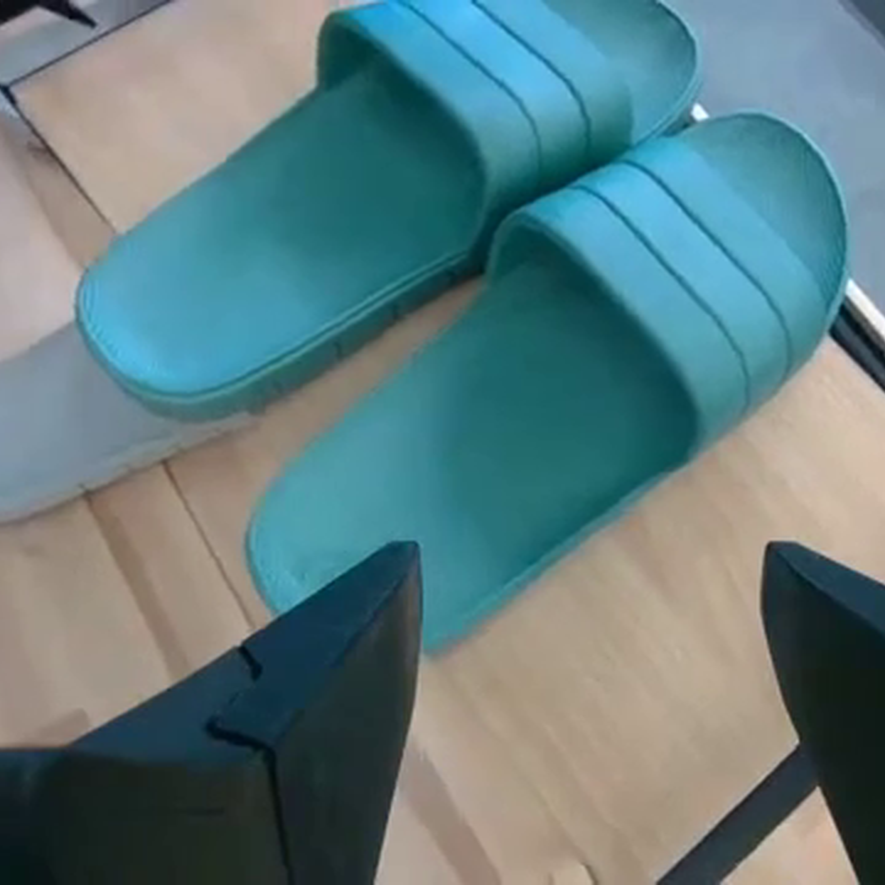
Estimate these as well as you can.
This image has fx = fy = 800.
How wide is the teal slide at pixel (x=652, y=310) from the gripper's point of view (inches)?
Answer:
roughly 3.5 in
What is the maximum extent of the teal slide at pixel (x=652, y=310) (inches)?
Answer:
Approximately 10.1 in.
